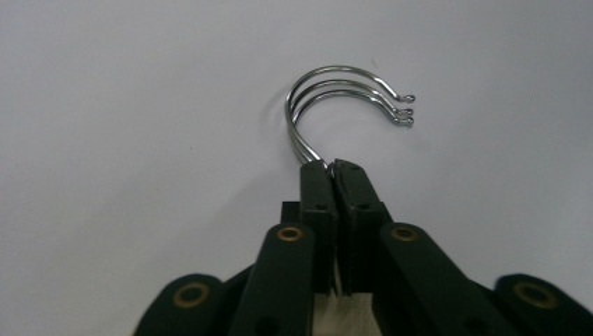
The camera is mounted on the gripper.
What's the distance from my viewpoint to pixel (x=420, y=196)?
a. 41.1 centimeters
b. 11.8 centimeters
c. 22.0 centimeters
b
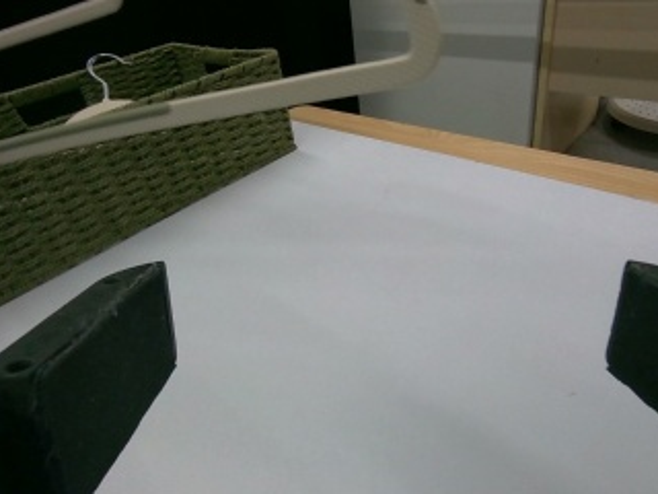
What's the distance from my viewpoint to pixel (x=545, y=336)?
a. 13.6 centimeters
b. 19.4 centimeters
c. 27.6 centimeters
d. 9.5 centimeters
c
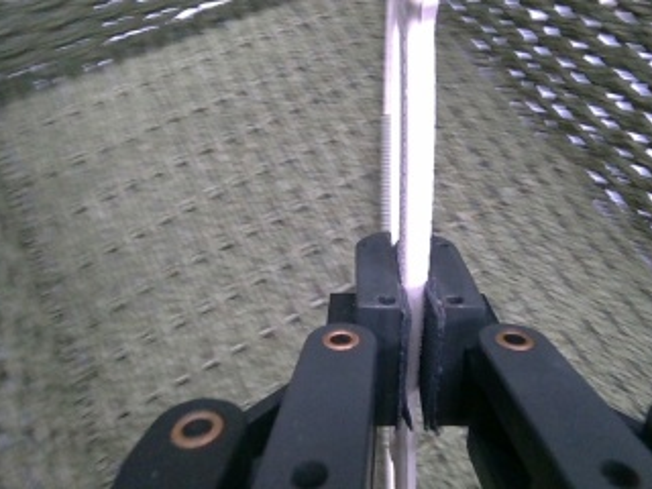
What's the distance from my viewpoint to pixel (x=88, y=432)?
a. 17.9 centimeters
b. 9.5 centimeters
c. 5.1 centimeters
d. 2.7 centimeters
a
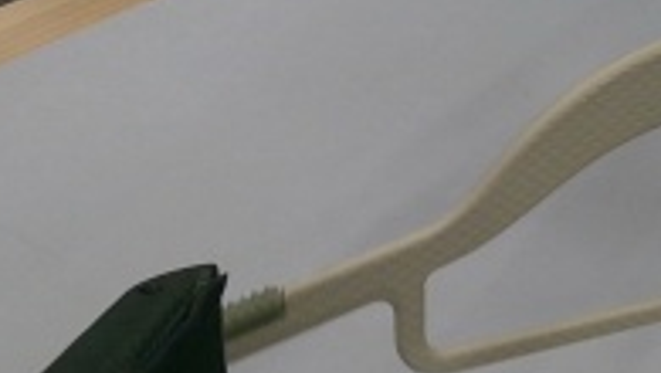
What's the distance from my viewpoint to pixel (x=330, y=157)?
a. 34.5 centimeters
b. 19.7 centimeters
a
